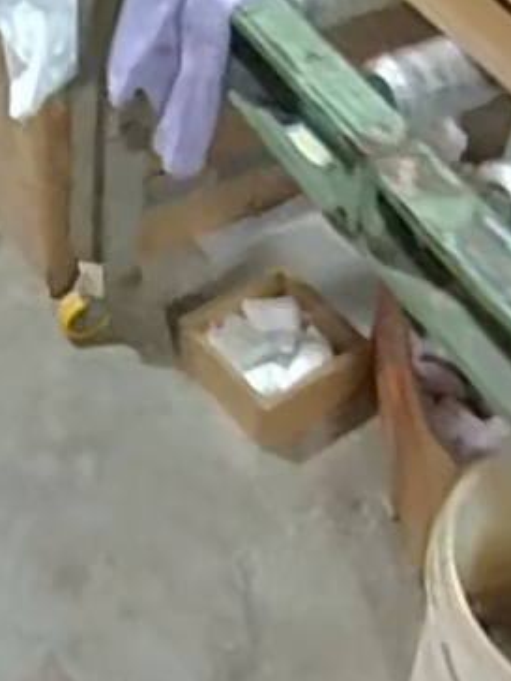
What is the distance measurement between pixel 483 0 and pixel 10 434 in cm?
92.8

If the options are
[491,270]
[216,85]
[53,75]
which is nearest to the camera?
[491,270]

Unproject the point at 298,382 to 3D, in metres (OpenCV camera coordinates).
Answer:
(0.054, 0.054, 1.669)

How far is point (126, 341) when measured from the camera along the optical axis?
178.6cm

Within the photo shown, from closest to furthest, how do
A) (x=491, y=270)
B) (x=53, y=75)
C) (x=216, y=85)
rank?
(x=491, y=270)
(x=216, y=85)
(x=53, y=75)

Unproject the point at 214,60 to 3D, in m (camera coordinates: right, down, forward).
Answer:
(-0.036, -0.246, 1.103)

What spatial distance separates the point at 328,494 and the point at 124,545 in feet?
0.884

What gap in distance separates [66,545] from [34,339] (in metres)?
0.338

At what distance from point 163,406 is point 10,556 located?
0.925 ft

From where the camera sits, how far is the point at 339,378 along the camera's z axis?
5.604 ft

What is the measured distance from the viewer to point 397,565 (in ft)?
5.217

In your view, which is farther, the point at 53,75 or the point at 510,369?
the point at 53,75

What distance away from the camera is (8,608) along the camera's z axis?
1.517 metres

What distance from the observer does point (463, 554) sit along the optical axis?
1414 millimetres

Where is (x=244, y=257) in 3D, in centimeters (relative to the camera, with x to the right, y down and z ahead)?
(-1.7, -11.9, 181.3)

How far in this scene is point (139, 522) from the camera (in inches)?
62.31

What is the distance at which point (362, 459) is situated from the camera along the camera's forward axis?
168.1 centimetres

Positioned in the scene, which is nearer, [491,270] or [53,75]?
[491,270]

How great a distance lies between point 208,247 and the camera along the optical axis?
72.07 inches

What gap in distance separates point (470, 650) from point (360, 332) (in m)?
0.676

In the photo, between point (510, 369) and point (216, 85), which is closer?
point (510, 369)

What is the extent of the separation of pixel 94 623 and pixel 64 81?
2.094 ft

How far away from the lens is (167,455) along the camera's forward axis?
1628mm
